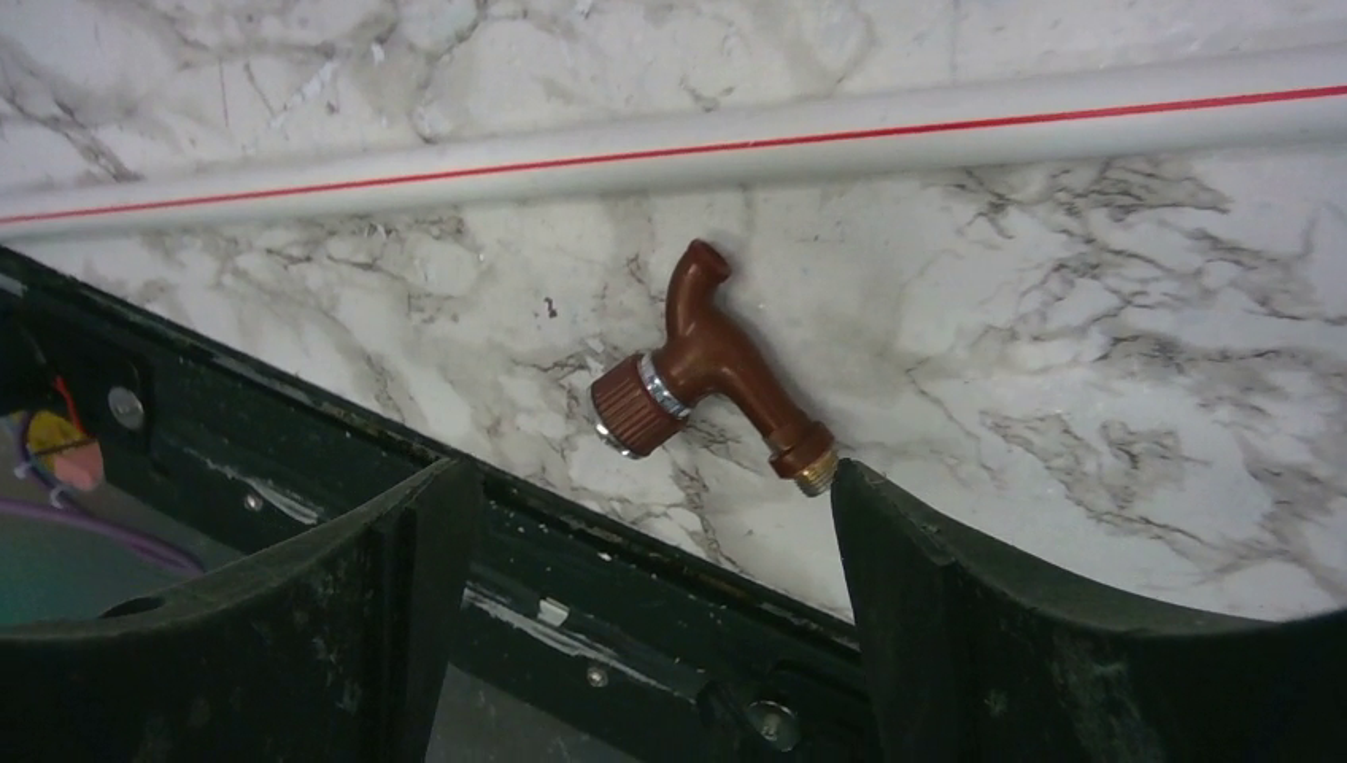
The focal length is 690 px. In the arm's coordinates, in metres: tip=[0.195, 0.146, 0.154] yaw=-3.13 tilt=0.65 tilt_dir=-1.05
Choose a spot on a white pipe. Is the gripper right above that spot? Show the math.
White pipe: pixel (1260, 99)
Spot straight below the gripper: (787, 328)
Offset right in the image: about 0.133 m
Offset up in the image: about 0.079 m
Image right, in the arm's axes = (cos(yaw), sin(yaw)) = (cos(-3.13), sin(-3.13)) = (-1.000, -0.012)
Image up, in the arm's axes = (-sin(yaw), cos(yaw)) = (0.012, -1.000)
Move = offset right * image right + offset up * image up = 0.133 * (-1.000, -0.012) + 0.079 * (0.012, -1.000) = (-0.132, -0.081) m
New position = tip + move = (0.195, 0.146) + (-0.132, -0.081) = (0.063, 0.065) m
Distance to move = sqrt((-0.132)^2 + (-0.081)^2) = 0.155 m
Lined up (within 0.02 m)? 0.155 >= 0.02, so no
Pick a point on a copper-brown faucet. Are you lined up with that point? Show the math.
Copper-brown faucet: pixel (709, 361)
Spot straight below the gripper: (787, 328)
Offset right in the image: about -0.026 m
Offset up in the image: about -0.010 m
Image right, in the arm's axes = (cos(yaw), sin(yaw)) = (cos(-3.13), sin(-3.13)) = (-1.000, -0.012)
Image up, in the arm's axes = (-sin(yaw), cos(yaw)) = (0.012, -1.000)
Move = offset right * image right + offset up * image up = -0.026 * (-1.000, -0.012) + (-0.010) * (0.012, -1.000) = (0.026, 0.010) m
New position = tip + move = (0.195, 0.146) + (0.026, 0.010) = (0.221, 0.156) m
Distance to move = sqrt(0.026^2 + 0.010^2) = 0.028 m
Lined up (within 0.02 m)? 0.028 >= 0.02, so no
